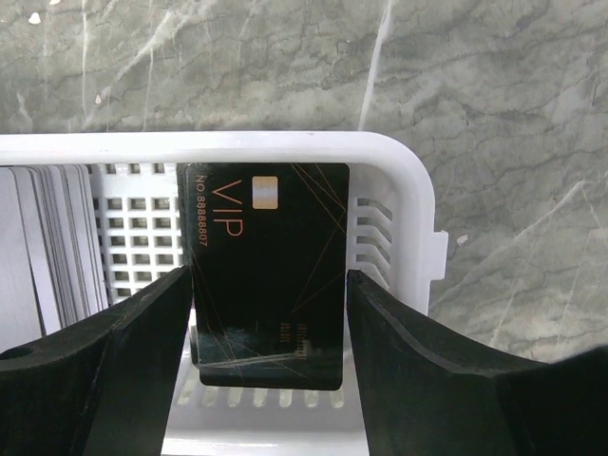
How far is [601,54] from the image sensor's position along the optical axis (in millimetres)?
145

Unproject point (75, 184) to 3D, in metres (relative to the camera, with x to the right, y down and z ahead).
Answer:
(-0.087, -0.017, 0.152)

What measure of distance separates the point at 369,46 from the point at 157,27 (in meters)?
0.076

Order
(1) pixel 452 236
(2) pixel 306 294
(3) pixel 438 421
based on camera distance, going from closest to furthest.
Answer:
(3) pixel 438 421
(2) pixel 306 294
(1) pixel 452 236

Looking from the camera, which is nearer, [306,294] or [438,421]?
[438,421]

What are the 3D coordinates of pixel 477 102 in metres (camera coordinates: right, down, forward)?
(0.062, -0.045, 0.149)

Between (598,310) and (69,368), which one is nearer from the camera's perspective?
(69,368)

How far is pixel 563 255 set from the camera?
6.40 inches

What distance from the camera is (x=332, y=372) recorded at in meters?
0.142

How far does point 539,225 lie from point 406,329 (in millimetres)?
99

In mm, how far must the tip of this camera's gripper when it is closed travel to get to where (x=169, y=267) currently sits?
43

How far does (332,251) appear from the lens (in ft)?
0.440

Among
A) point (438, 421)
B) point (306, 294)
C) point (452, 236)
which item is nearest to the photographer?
point (438, 421)

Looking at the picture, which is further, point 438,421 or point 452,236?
point 452,236

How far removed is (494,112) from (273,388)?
0.126m

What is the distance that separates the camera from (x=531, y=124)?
15.1 cm

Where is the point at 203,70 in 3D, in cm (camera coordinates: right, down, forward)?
(-3.7, -5.7, 14.8)

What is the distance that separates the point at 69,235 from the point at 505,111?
17.1cm

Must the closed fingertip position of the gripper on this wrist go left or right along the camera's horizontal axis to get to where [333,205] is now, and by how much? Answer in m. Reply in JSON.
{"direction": "right", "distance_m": 0.023}

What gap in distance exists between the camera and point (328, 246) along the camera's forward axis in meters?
0.134

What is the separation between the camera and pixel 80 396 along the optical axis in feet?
0.220

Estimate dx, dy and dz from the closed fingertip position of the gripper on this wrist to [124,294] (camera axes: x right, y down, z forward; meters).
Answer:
(-0.062, 0.010, 0.021)

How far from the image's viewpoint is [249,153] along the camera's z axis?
0.125m

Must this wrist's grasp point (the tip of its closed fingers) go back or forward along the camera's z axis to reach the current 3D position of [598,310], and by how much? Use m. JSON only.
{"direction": "forward", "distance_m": 0.019}

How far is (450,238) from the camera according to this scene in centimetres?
16.2

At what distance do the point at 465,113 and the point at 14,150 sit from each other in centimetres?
14.9

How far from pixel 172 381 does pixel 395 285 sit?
8.4 centimetres
